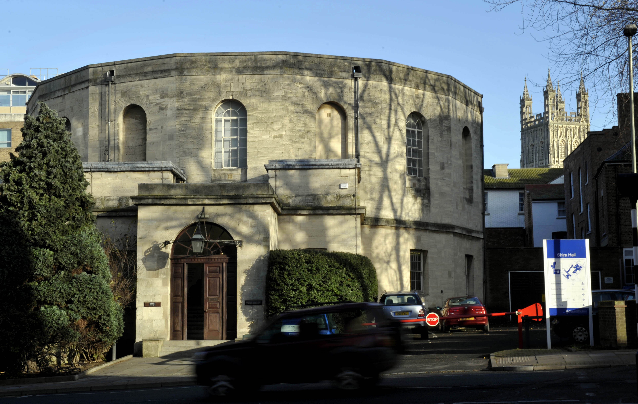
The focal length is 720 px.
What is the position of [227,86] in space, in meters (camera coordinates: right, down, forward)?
(-3.88, -4.91, 30.47)

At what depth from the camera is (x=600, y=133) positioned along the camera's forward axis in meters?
42.0

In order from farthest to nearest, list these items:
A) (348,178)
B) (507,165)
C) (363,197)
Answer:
(507,165) > (363,197) > (348,178)

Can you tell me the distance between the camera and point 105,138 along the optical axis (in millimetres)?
31284

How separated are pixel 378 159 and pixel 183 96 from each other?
8793 mm

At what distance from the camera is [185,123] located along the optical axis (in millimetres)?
30303

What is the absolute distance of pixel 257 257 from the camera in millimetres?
22318

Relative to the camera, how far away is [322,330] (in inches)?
493

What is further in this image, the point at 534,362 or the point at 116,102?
the point at 116,102

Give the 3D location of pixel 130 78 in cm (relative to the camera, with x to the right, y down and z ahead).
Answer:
(-822, -540, 3125)

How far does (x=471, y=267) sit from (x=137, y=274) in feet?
61.7

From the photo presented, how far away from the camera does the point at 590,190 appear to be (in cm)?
4327

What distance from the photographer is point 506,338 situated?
80.1 feet

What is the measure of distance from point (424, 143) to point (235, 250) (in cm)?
1334

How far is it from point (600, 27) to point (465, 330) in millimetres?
17704

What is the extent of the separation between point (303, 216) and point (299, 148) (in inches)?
190

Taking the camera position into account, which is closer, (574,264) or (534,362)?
(534,362)

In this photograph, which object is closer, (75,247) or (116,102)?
(75,247)

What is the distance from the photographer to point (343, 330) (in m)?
12.4

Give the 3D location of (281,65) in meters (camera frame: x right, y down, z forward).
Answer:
(-1.57, -5.78, 30.35)

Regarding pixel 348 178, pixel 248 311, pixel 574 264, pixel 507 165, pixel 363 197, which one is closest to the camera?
pixel 574 264

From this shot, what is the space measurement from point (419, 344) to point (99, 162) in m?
14.0

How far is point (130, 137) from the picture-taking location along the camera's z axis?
31543mm
